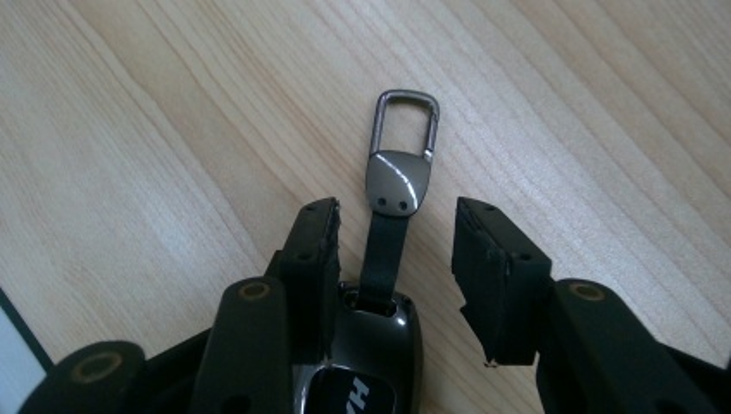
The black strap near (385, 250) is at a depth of 118 mm.
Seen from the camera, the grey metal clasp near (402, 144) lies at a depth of 130 mm.
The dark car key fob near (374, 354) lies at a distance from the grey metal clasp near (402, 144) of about 69 mm.
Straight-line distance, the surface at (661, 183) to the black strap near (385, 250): 95 mm.
